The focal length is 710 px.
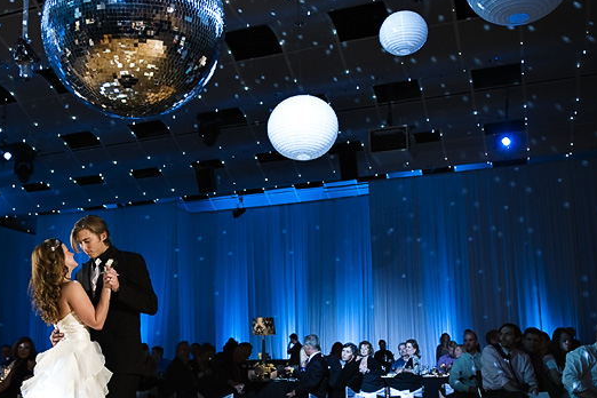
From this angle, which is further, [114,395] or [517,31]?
[517,31]

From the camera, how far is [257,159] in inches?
489

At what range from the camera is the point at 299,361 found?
38.1ft

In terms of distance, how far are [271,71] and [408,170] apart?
196 inches

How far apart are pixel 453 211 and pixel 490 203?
65 cm

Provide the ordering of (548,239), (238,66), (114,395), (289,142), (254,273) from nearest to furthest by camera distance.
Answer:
(114,395) → (289,142) → (238,66) → (548,239) → (254,273)

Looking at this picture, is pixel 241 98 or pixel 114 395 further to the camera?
pixel 241 98

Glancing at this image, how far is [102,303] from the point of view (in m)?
3.23

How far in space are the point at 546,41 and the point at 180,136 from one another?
5.56 meters

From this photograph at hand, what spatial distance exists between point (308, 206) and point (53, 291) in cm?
1201

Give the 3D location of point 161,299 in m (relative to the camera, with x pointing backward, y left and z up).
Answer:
(-14.89, 2.93, -2.14)

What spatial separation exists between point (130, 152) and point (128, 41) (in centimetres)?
1025

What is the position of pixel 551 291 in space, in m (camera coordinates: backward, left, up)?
(-12.36, -4.31, -1.58)

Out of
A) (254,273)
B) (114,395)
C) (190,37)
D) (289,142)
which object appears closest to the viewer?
(190,37)

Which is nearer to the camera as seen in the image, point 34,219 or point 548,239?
point 548,239

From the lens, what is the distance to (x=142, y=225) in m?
15.4

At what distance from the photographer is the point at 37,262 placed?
327 centimetres

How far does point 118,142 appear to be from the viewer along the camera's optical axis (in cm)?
1149

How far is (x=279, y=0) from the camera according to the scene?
748cm

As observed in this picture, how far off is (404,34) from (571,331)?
14.3ft

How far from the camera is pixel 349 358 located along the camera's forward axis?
1032 cm

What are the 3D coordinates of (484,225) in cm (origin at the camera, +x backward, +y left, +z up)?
(-1302, -334, -49)

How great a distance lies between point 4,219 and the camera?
16.2 metres
